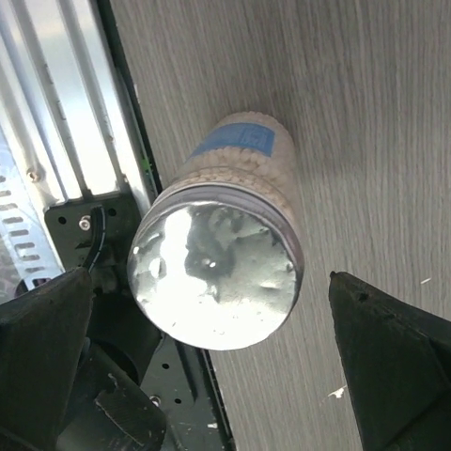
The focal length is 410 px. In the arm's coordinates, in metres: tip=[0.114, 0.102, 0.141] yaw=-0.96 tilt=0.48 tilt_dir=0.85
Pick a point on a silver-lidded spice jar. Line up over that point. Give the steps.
Silver-lidded spice jar: at (217, 258)
Where the gripper would land: (209, 276)
Gap right in the image: about 0.006 m
Gap up in the image: about 0.017 m
Image right, in the arm's axes = (cos(yaw), sin(yaw)) = (cos(-0.96), sin(-0.96)) = (0.574, -0.819)
Image up, in the arm's axes = (-sin(yaw), cos(yaw)) = (0.819, 0.574)
Move = gap right * image right + gap up * image up = 0.006 * (0.574, -0.819) + 0.017 * (0.819, 0.574) = (0.017, 0.005) m
Goal = tip + move = (0.114, 0.102) + (0.017, 0.005) = (0.131, 0.107) m
Distance to move = sqrt(0.017^2 + 0.005^2) = 0.018 m
Lined up before moving (within 0.02 m)? 0.018 < 0.02, so yes
